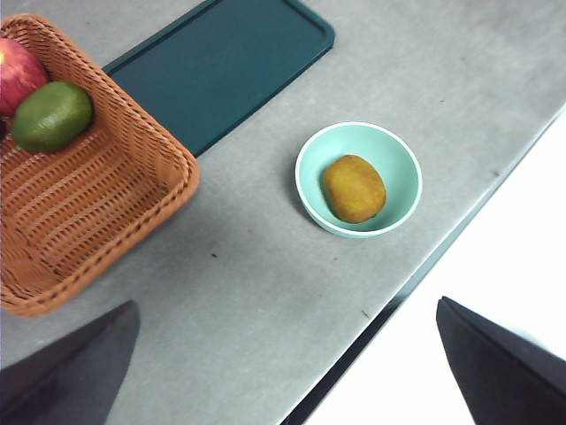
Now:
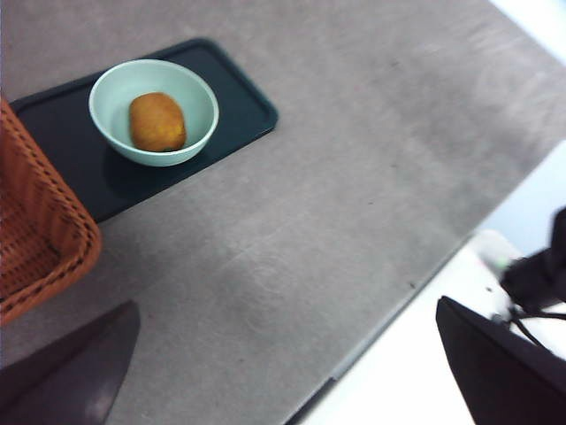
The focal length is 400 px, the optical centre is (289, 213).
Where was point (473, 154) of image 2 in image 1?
[551, 32]
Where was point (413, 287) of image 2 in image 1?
[500, 176]
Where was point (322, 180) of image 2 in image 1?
[389, 88]
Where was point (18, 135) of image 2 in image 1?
[112, 90]
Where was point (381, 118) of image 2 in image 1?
[443, 14]
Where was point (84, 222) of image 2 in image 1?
[182, 153]
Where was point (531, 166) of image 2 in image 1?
out of view
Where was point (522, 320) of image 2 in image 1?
out of view
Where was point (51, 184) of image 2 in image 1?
[149, 126]
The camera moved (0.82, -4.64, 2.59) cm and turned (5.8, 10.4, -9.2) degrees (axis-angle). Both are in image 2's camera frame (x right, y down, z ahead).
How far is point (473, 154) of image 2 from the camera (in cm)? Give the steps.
Match in image 1: (551, 32)
Lens distortion: small
Without the rotation = (551, 32) rotated by (-5.8, -10.4, 9.2) degrees = (470, 126)
Parallax in y = 126 − 154 = -28 px
Pixels from centre = 126 − 213 = -87 px
Depth = (focal length × move down − pixels from centre × move ahead) ÷ parallax = (400 × (-4.64) − (-87) × 2.59) ÷ (-28) = (-1856 − (-225.33)) ÷ (-28) = -1630.67 ÷ (-28) = 58.2 cm
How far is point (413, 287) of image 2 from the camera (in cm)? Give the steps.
Match in image 1: (500, 176)
Lens distortion: small
Without the rotation = (500, 176) rotated by (-5.8, -10.4, 9.2) degrees = (414, 244)
Parallax in y = 244 − 287 = -43 px
Pixels from centre = 244 − 213 = 31 px
Depth = (focal length × move down − pixels from centre × move ahead) ÷ parallax = (400 × (-4.64) − 31 × 2.59) ÷ (-43) = (-1856 − 80.29) ÷ (-43) = -1936.29 ÷ (-43) = 45.0 cm
